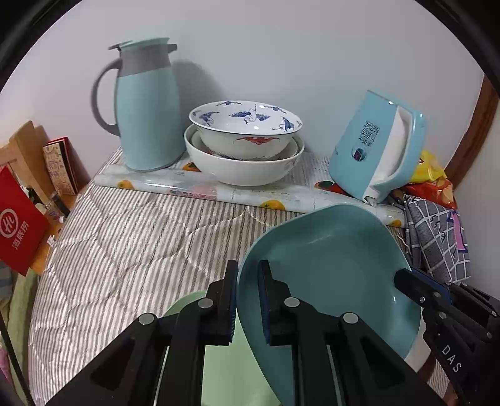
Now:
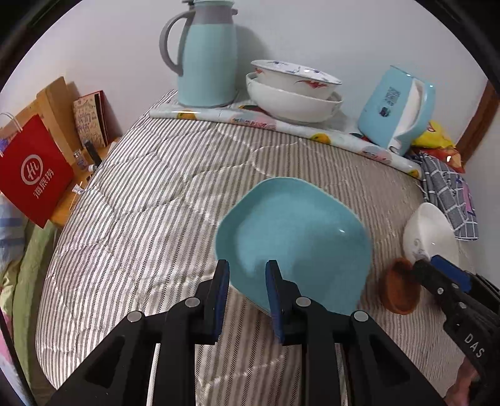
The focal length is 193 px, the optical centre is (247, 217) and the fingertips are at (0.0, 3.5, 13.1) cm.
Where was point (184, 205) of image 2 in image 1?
[119, 304]
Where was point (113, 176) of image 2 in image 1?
[64, 260]
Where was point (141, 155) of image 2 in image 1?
[85, 238]
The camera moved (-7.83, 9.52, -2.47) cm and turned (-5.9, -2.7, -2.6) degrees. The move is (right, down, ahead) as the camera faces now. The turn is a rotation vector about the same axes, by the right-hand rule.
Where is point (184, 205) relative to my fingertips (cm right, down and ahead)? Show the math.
Same point in image 1: (119, 304)
Lens distortion: too large to triangulate
Estimated depth ~ 22.2 cm
Right of the camera ~ -7.5 cm
Down from the camera ~ -1.4 cm
From the fingertips = (right, down, depth) - fingertips = (-7.5, -1.4, 22.2) - (0.0, 3.5, 13.1) = (-7.5, -4.9, 9.1) cm
Between the fingers? no
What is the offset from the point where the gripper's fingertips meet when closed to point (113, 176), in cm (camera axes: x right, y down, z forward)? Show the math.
Same point in image 1: (64, 260)
Lens distortion: too large to triangulate
Estimated depth ~ 23.6 cm
Right of the camera ~ -20.2 cm
Down from the camera ~ -6.1 cm
From the fingertips = (right, down, depth) - fingertips = (-20.2, -6.1, 23.6) - (0.0, 3.5, 13.1) = (-20.2, -9.6, 10.5) cm
Between the fingers? no
